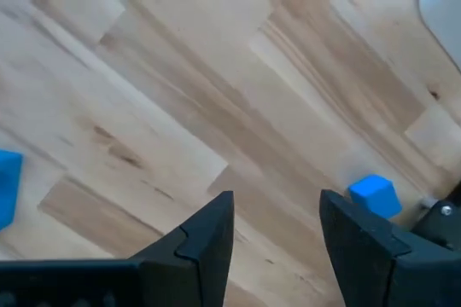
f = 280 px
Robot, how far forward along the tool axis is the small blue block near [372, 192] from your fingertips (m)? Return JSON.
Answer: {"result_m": 0.125}
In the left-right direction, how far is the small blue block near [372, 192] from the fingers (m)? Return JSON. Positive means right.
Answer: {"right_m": 0.097}
